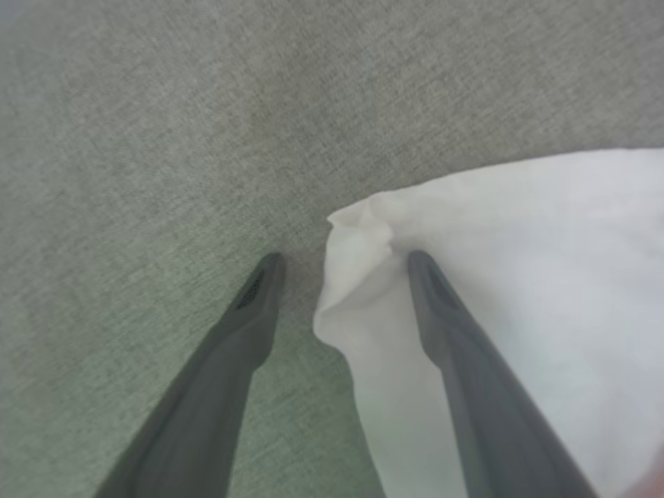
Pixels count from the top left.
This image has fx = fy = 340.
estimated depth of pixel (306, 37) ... 10.1 centimetres
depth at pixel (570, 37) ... 9.3 centimetres
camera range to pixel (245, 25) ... 10.1 centimetres
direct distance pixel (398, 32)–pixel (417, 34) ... 0.6 centimetres
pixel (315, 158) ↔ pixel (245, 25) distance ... 4.5 centimetres
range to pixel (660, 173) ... 9.6 centimetres
